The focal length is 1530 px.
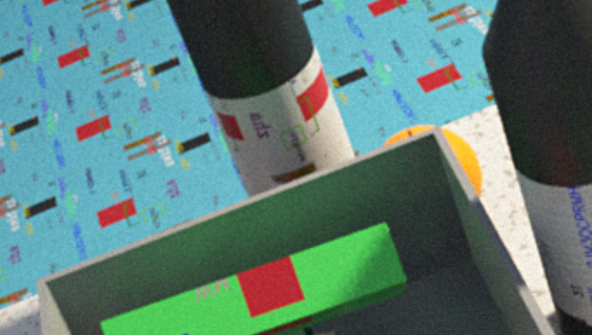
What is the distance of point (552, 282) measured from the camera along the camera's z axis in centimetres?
99.0

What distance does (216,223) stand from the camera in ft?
3.498

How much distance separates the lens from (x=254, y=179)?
1.157 m

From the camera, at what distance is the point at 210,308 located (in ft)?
3.153

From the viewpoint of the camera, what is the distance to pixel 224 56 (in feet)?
3.555

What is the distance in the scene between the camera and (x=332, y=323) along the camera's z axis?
1119mm

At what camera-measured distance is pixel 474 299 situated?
1095 mm

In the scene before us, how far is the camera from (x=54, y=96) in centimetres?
292.0
